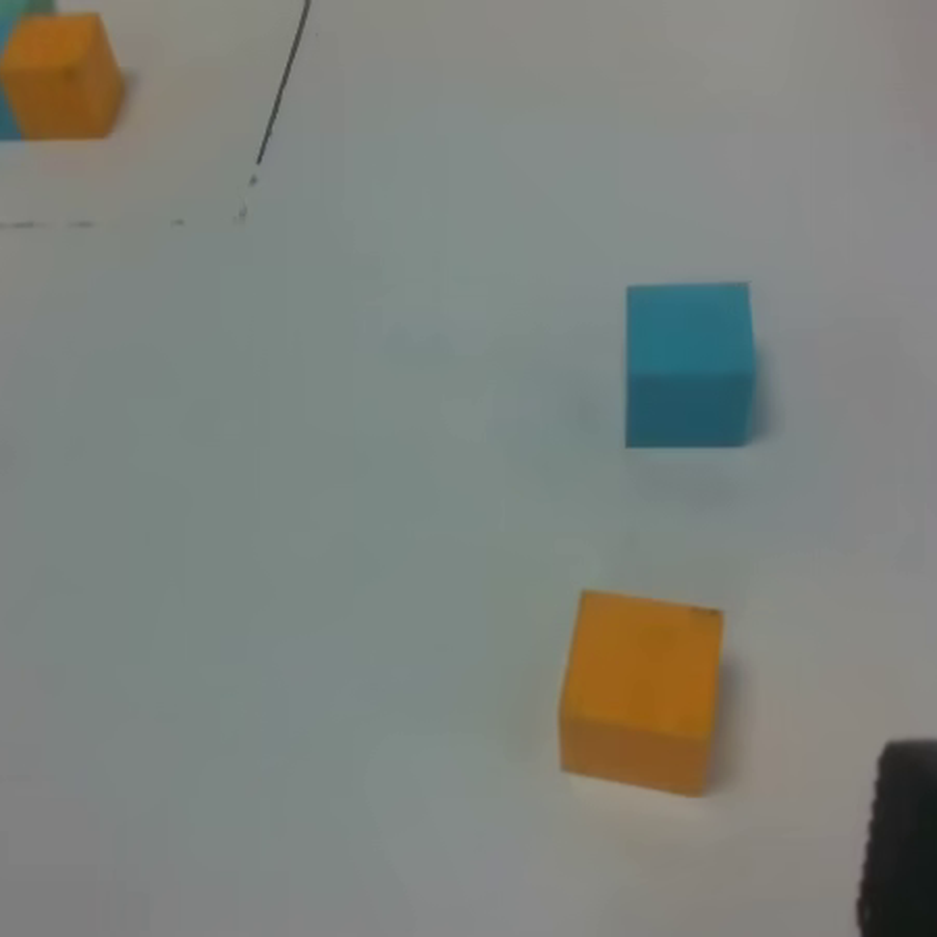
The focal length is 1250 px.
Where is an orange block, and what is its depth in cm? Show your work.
Location: (640, 676)
Edge pixels: (627, 781), (655, 600)
Apparent size = √((655 − 627)² + (781 − 600)²) = 183 px
Physical size ≈ 5.3 cm
Depth = focal length × physical size / apparent size = 1250 × 5.3 / 183 = 36.2 cm
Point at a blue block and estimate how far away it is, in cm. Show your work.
Location: (692, 364)
Edge pixels: (691, 285), (691, 445)
Apparent size = 445 − 285 = 160 px
Physical size ≈ 5.4 cm
Depth = focal length × physical size / apparent size = 1250 × 5.4 / 160 = 42.2 cm
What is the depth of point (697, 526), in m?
0.419
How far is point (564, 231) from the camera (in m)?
0.519
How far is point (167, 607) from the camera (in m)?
0.433
